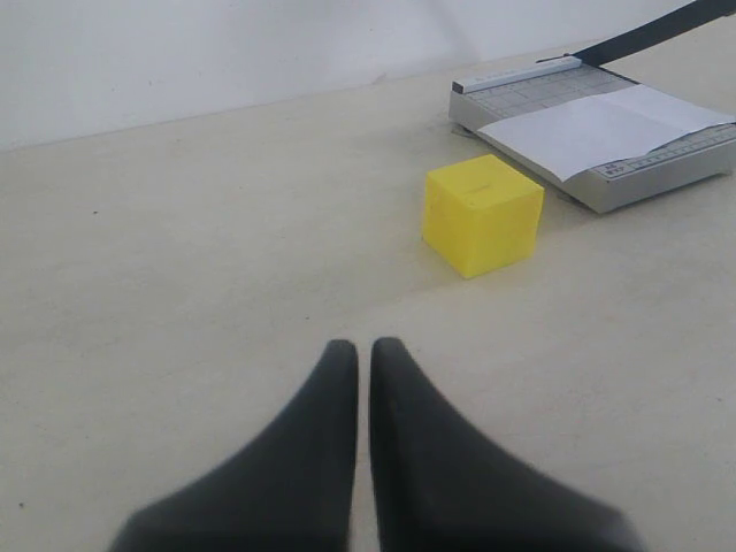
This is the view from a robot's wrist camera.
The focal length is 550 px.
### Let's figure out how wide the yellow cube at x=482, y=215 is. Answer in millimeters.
Approximately 93mm.

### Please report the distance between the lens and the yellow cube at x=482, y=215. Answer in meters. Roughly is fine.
About 0.37m from the camera.

